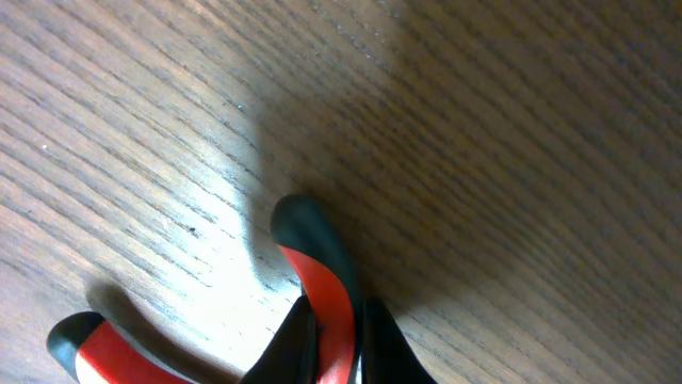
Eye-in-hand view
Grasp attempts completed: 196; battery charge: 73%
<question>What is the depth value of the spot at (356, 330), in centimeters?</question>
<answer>8.4 cm</answer>
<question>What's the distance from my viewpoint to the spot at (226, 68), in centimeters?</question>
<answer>7.9 cm</answer>
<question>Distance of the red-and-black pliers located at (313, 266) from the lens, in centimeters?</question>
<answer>8.1 cm</answer>
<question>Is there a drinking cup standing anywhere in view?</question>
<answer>No, there is no cup in view.</answer>
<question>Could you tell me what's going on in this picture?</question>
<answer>Two curved red-and-black handles, which look like they belong to a hand tool, are seen close up over a brown wooden surface. Black gripper fingers at the bottom edge are around one of the handles. Light shines on part of the wood, and a soft shadow falls across it.</answer>
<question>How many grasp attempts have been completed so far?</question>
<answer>196 grasp attempts have been completed.</answer>
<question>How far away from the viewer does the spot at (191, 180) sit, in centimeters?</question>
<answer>8.7 cm</answer>
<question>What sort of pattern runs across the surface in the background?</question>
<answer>Dark, diagonal wood-grain lines</answer>
